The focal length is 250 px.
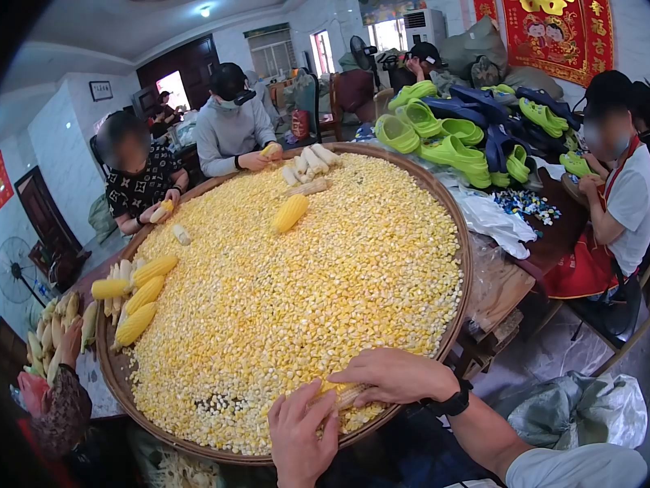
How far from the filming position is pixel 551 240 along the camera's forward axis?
50.1 centimetres

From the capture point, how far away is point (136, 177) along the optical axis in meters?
0.979

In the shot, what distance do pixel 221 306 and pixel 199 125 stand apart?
968 millimetres

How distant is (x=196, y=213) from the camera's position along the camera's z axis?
3.024 ft

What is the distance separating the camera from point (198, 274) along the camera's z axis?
0.676 meters

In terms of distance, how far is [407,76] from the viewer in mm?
1311

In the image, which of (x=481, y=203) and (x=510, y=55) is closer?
(x=481, y=203)

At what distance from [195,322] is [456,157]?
901 millimetres

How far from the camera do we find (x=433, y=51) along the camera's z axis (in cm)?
107.6

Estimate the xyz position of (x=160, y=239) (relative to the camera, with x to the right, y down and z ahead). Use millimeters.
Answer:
(-677, -13, 863)

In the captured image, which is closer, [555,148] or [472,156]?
[472,156]

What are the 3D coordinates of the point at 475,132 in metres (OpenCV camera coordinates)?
(0.529, -0.399, 0.708)

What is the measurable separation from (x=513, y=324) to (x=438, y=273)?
229mm

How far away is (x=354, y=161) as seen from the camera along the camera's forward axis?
3.067 ft

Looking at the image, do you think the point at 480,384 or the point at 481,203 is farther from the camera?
the point at 480,384

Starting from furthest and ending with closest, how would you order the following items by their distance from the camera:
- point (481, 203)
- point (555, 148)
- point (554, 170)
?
1. point (555, 148)
2. point (554, 170)
3. point (481, 203)

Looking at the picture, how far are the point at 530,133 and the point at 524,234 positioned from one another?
2.795ft

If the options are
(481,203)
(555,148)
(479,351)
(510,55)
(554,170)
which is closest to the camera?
(479,351)

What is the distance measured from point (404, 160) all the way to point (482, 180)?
0.292m

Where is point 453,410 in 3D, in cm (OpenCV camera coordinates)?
(17.2, 23.5, 25.7)

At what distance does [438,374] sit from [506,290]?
0.338 meters

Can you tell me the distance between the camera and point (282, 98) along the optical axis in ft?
14.894

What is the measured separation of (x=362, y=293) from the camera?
1.694 ft
